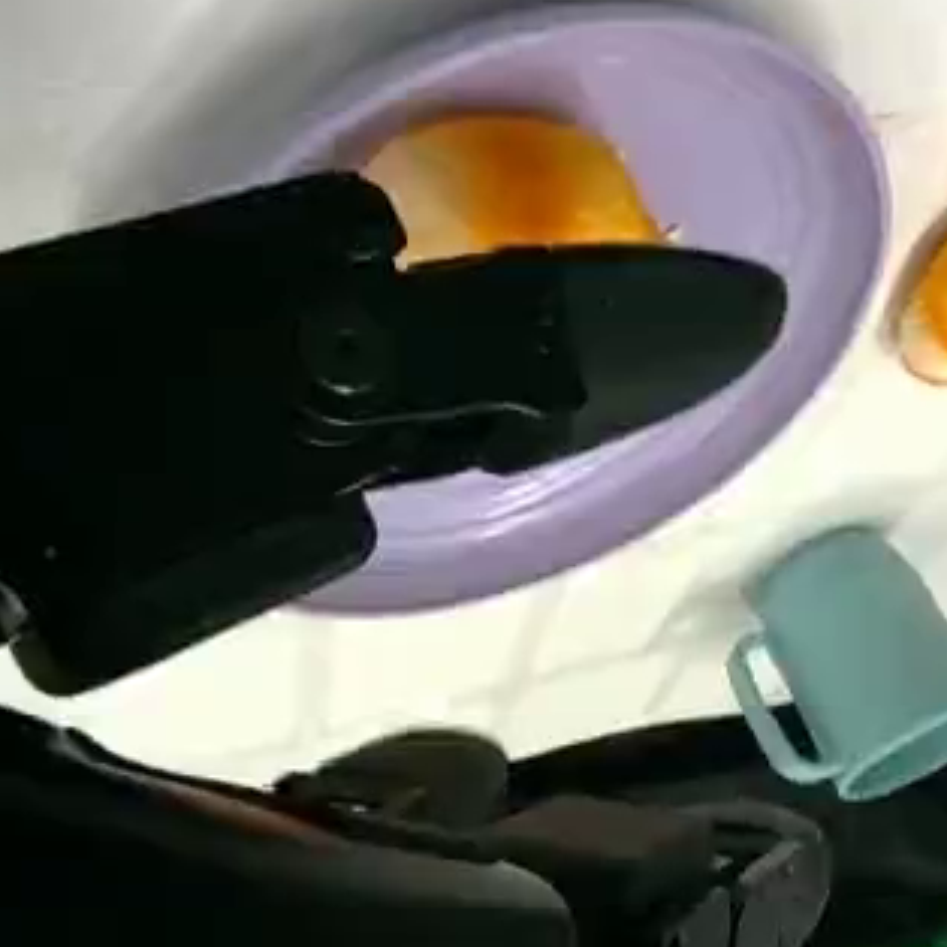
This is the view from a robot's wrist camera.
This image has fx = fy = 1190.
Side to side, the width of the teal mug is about 3.6 inches.
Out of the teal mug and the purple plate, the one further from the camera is the teal mug.
